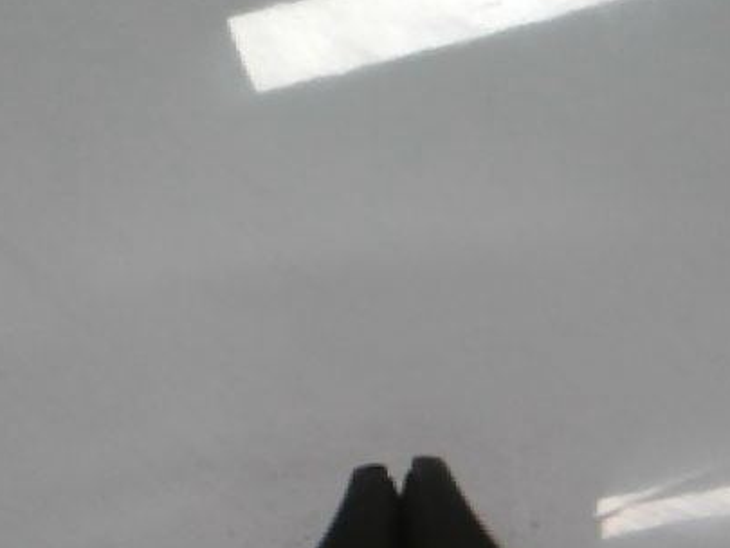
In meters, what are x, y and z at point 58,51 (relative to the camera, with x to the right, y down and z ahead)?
(-0.061, -0.044, 0.181)

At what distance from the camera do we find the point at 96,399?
0.168 metres

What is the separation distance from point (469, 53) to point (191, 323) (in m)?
0.073

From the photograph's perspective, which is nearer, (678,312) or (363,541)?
(363,541)

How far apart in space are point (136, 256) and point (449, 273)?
60 millimetres

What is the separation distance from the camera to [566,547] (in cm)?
15.0

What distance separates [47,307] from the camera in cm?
17.2

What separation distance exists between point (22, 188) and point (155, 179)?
0.089 ft

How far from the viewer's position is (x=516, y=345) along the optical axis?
0.512 feet

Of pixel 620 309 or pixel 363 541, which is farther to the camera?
pixel 620 309

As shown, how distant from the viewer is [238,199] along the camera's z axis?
0.555 ft

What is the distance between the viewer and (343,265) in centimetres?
16.4

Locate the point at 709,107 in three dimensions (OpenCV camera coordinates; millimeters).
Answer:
(62, -30, 158)

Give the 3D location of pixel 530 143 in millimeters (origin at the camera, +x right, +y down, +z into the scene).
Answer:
(31, -24, 162)

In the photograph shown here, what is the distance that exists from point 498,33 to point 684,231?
5.1 centimetres

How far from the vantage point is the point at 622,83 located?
0.161 metres

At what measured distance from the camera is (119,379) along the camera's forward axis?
0.168 metres

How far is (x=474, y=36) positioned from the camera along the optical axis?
6.59 inches

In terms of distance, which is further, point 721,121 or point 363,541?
point 721,121

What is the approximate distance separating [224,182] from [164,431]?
48 mm

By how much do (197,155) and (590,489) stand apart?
9.5 cm
